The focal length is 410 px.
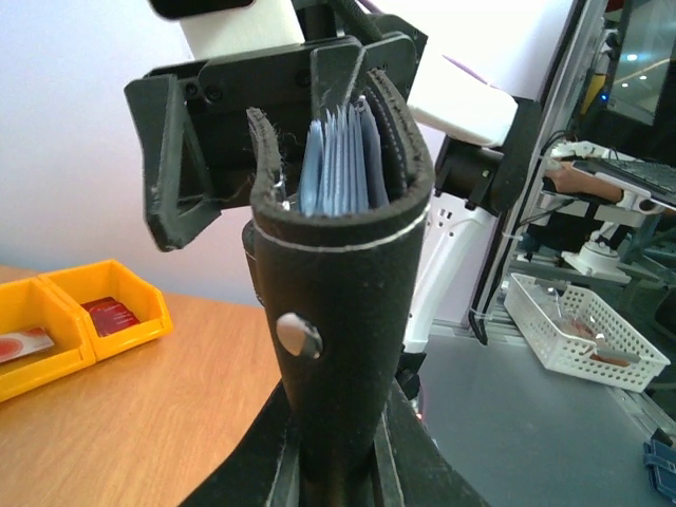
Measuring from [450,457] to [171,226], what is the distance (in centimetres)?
55.1

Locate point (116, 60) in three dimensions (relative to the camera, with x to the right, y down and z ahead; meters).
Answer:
(-0.361, -0.314, 0.679)

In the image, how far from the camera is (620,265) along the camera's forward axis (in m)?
1.284

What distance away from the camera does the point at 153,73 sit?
0.581ft

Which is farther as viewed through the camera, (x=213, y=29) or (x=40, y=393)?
(x=40, y=393)

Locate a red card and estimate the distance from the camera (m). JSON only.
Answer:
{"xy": [112, 314], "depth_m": 0.669}

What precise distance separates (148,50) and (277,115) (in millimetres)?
621

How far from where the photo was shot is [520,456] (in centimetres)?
57.5

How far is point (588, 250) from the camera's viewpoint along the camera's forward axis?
1290mm

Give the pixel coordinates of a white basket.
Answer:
[585, 334]

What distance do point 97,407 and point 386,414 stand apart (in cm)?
57.5

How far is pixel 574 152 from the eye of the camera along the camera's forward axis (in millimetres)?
673

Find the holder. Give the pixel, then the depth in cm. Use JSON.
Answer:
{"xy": [338, 317], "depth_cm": 4.9}

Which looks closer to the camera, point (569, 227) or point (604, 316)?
point (604, 316)

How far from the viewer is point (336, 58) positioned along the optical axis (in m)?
0.157

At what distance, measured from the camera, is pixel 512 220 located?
0.774 metres

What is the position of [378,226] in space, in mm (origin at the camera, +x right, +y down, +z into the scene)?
(5, -2, 43)

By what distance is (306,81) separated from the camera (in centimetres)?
17.6

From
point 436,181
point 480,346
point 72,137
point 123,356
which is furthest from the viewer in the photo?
point 480,346

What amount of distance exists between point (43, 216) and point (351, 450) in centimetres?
90.3
